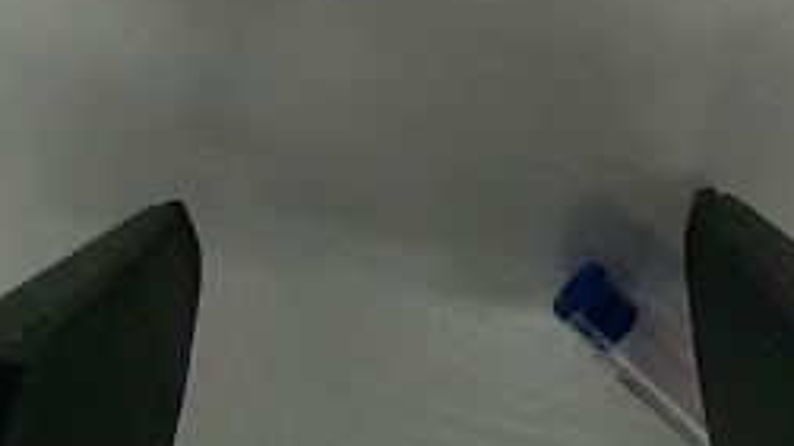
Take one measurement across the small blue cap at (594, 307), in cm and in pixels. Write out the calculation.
Real size ~ 1.1 cm
Edge pixels: (567, 279), (625, 338)
Apparent size = sqrt((625 - 567)**2 + (338 - 279)**2) = 83 px
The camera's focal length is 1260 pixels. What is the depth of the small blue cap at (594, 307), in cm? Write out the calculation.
Depth = focal length * real size / apparent size = 1260 * 1.1 / 83 = 16.7 cm
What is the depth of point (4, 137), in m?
0.164
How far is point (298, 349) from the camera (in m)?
0.167
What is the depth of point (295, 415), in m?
0.171
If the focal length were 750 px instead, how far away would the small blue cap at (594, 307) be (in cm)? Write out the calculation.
Depth = focal length * real size / apparent size = 750 * 1.1 / 83 = 9.9 cm
